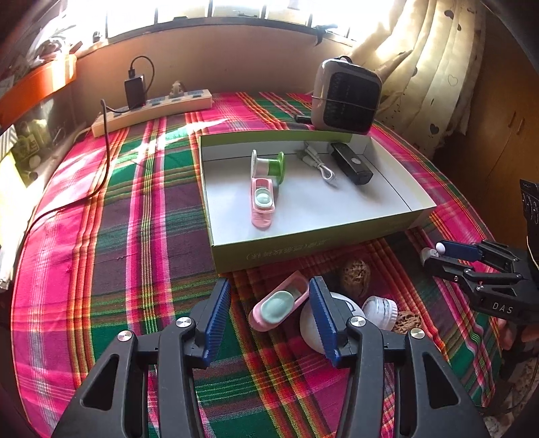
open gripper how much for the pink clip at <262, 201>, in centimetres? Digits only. 1.8
